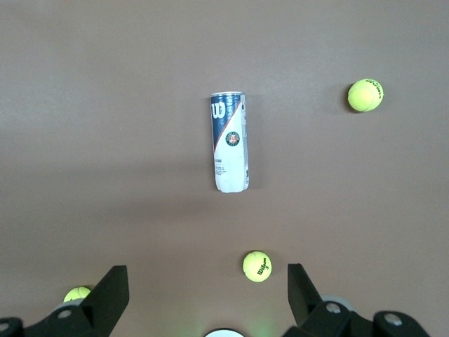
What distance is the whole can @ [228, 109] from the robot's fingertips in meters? 0.426 meters
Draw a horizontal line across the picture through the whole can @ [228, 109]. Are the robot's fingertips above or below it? below
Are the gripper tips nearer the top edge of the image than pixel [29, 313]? yes
